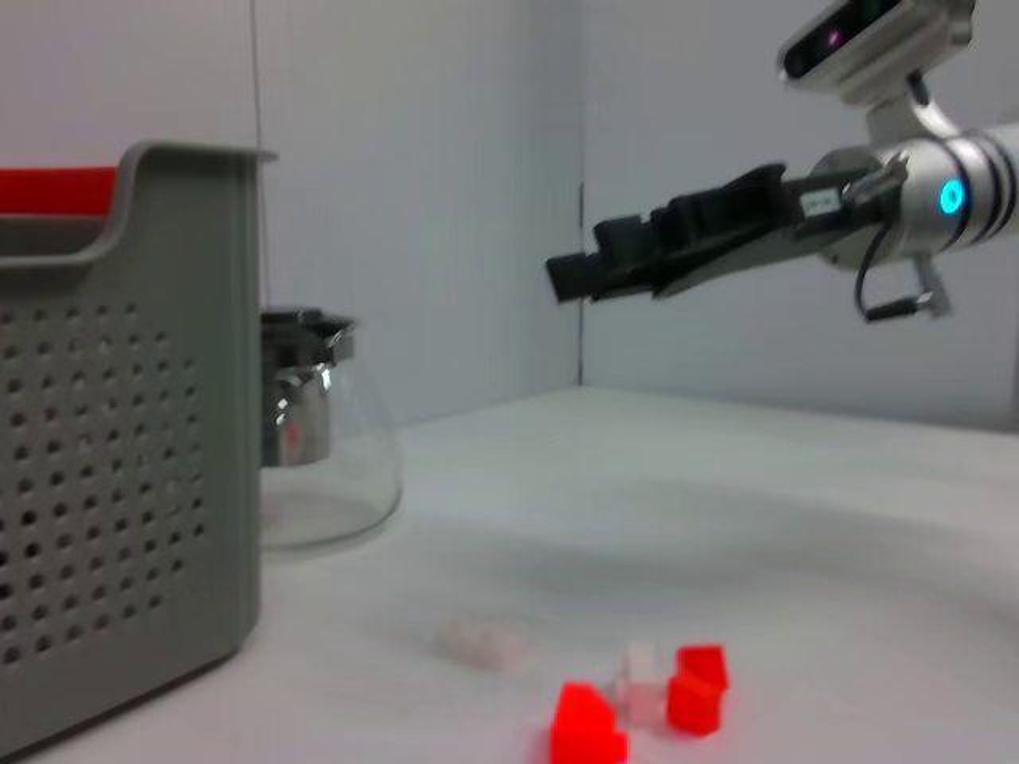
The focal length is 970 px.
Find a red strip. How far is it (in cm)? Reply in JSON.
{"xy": [29, 191], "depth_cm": 49.0}
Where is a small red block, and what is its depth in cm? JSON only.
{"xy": [694, 699], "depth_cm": 32.4}
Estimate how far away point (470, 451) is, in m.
0.723
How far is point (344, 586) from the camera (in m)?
0.459
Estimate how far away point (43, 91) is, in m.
0.549
